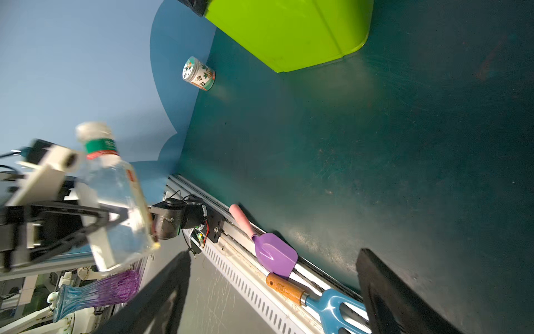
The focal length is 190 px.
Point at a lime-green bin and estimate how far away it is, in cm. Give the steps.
Location: (297, 34)
Edge pixels: (230, 36), (368, 36)
Size in the image = 368 − 230 = 138 px
True size ≈ 26.0 cm
Distance = focal length × true size ÷ size in the image = 190 × 26.0 ÷ 138 = 35.8 cm
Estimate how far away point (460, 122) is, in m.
0.250
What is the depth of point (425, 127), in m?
0.273
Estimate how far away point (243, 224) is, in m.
0.433
